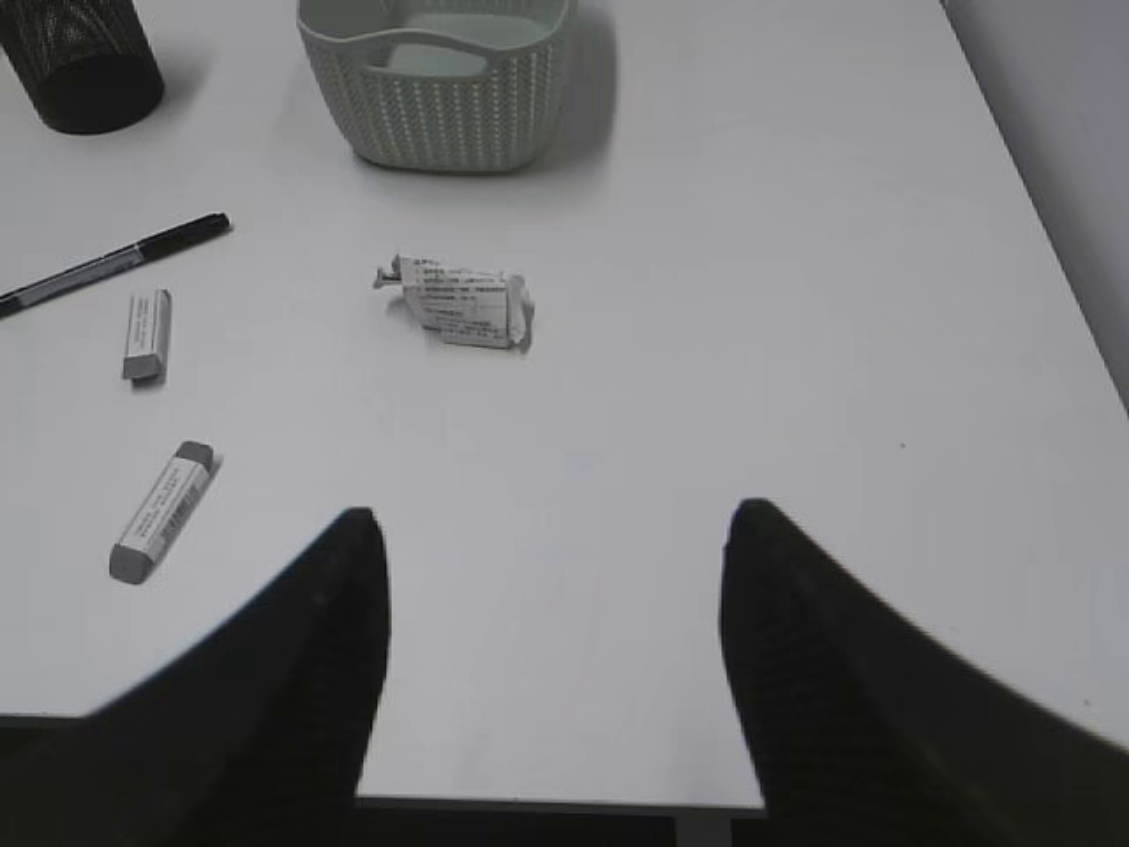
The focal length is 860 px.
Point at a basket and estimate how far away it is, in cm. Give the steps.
Pixel: (443, 80)
Opposite edges: (320, 87), (563, 87)
Span in pixels = 563 - 320 = 243 px
True span ≈ 13.6 cm
Depth = focal length * true span / span in pixels = 860 * 13.6 / 243 = 48.1 cm
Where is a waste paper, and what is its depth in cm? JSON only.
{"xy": [461, 300], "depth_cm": 42.4}
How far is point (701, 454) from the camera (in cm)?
40.7
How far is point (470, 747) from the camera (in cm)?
32.7
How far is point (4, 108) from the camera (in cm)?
55.7
